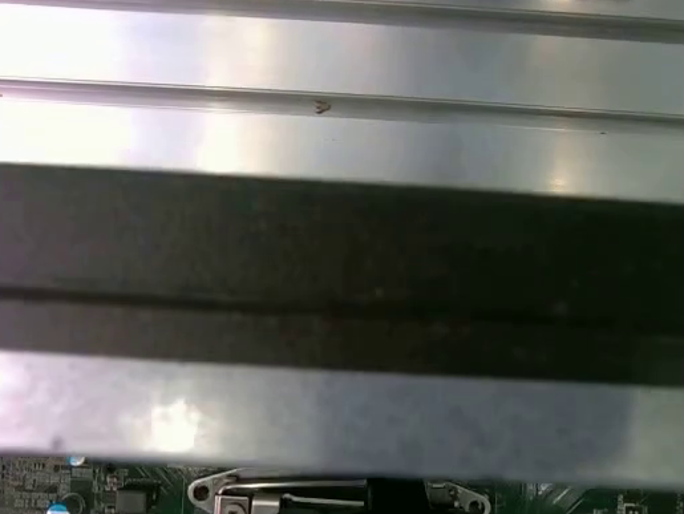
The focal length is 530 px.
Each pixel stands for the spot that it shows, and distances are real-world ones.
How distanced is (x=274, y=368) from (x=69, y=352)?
2.9 centimetres

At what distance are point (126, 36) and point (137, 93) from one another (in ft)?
0.077

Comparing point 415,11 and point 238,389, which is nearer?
point 238,389

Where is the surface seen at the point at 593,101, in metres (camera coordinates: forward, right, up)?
(0.214, 0.103, 0.063)

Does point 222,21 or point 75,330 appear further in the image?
point 222,21

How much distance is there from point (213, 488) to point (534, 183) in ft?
0.547

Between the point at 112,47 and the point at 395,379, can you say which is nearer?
the point at 395,379

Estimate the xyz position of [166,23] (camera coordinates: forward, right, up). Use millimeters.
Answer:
(221, -71, 95)

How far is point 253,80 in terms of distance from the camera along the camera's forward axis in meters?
0.219

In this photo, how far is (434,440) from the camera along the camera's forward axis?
0.247ft

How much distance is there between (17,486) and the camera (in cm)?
17.9

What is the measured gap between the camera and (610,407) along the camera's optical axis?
73 mm

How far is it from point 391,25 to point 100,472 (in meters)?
0.201

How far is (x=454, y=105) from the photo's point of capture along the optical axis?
217 mm

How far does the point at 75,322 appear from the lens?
7.5 centimetres

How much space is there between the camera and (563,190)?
0.695ft

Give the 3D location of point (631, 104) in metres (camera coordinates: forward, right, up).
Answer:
(0.213, 0.119, 0.062)

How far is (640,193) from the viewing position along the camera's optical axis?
0.691 feet

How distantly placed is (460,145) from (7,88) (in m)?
0.186

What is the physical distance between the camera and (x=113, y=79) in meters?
0.220

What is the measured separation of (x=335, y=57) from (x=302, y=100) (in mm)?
22
